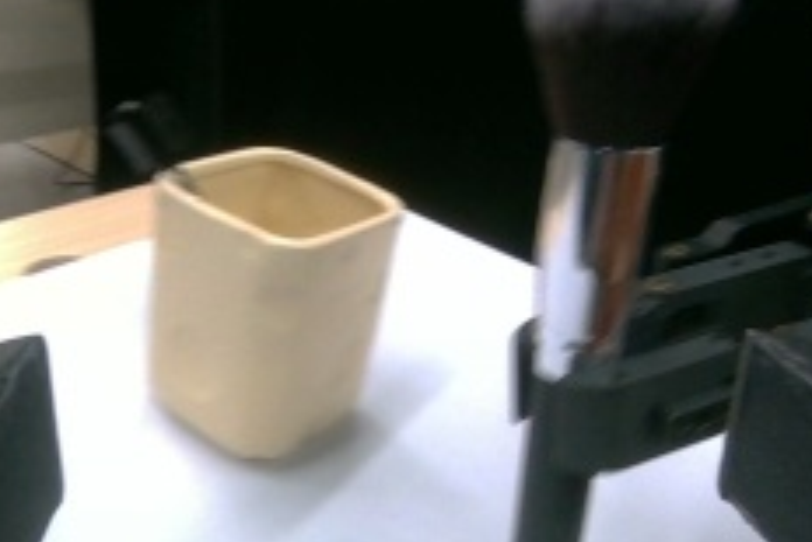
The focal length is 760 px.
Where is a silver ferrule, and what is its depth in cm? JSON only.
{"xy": [600, 180], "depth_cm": 14.6}
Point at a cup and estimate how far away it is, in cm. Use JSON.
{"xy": [313, 264], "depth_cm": 27.4}
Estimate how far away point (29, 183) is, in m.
1.92
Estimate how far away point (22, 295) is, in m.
0.41
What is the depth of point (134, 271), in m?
0.45
